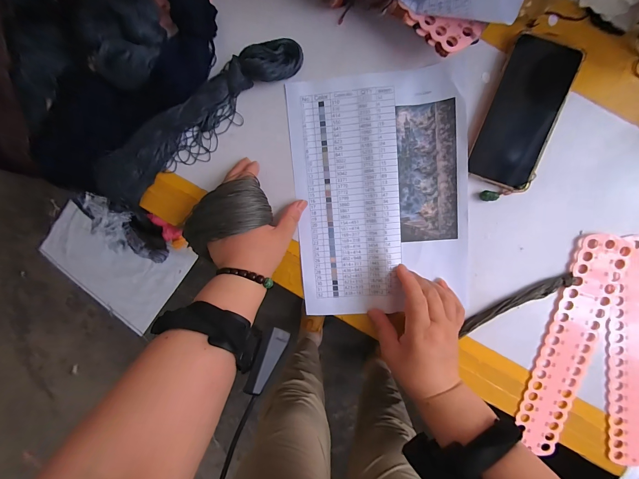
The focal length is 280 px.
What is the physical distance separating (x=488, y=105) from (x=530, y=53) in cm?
23.9

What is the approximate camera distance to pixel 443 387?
0.307 meters

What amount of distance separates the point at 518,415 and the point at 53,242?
5.207ft

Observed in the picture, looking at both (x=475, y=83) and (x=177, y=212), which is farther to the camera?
(x=177, y=212)

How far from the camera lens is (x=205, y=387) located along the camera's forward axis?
0.241 metres

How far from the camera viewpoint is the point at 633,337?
0.346m

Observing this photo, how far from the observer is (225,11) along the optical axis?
0.345m

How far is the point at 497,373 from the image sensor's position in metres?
0.369

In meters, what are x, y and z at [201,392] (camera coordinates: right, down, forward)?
(-0.099, 0.129, 0.239)

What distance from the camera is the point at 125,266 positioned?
1091 millimetres

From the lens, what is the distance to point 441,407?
29.7 cm

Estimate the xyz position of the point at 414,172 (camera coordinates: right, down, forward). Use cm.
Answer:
(11.6, -8.2, 34.9)

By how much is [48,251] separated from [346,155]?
1.409 metres

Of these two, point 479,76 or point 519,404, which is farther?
point 519,404

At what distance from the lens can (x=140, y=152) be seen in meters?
0.361

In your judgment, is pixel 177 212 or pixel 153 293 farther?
pixel 153 293

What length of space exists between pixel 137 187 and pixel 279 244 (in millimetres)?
211

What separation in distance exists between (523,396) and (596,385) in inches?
3.42

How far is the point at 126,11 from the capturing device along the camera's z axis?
1.069 ft

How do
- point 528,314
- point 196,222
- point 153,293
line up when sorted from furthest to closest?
point 153,293 > point 528,314 > point 196,222

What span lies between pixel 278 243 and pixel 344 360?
0.976m

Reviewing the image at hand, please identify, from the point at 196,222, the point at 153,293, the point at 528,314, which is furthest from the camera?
the point at 153,293

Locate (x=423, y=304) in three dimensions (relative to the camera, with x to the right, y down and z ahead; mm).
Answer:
(114, 71, 313)
